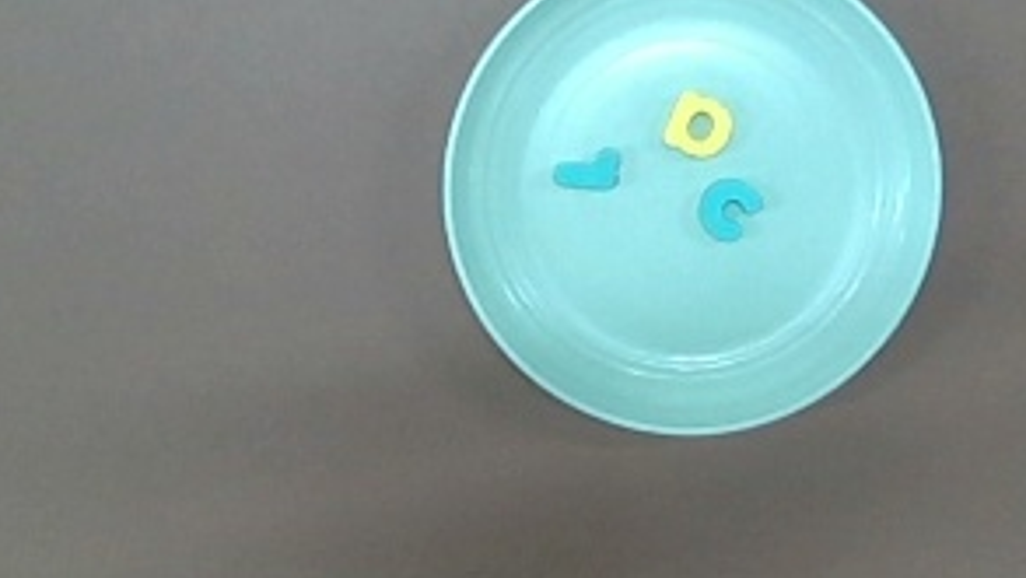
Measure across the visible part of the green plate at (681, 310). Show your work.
Physical span: about 19.7 cm
Opposite edges: (446, 187), (940, 187)
Span in pixels = 940 - 446 = 494 px
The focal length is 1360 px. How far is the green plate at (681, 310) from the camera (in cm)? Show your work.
Distance = focal length * physical span / span in pixels = 1360 * 19.7 / 494 = 54.2 cm
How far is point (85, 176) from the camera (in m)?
0.554
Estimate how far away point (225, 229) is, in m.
0.559
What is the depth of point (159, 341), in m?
0.564
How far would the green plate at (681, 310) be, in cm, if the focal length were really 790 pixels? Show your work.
Distance = focal length * physical span / span in pixels = 790 * 19.7 / 494 = 31.5 cm
